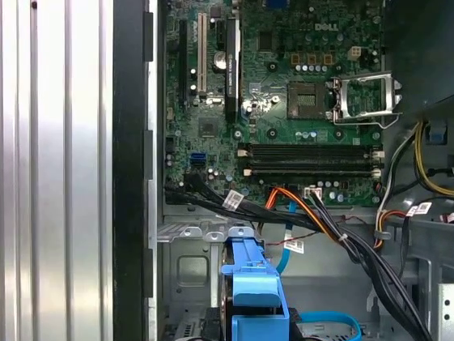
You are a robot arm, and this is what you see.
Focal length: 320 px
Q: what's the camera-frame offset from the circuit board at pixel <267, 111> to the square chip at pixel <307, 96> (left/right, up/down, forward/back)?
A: 45 mm to the right, 17 mm up and 0 mm forward
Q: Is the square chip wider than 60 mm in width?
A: no
